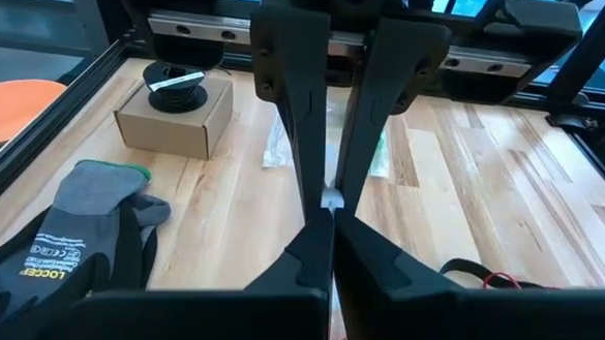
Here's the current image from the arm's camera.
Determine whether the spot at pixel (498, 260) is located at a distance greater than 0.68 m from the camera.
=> No
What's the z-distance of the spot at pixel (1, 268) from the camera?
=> 26.5 cm
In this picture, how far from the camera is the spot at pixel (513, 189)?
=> 42.7 cm
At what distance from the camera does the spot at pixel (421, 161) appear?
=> 44.6 cm
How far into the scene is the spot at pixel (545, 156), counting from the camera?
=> 48.4 cm
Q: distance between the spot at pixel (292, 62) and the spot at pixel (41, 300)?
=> 27.1 cm
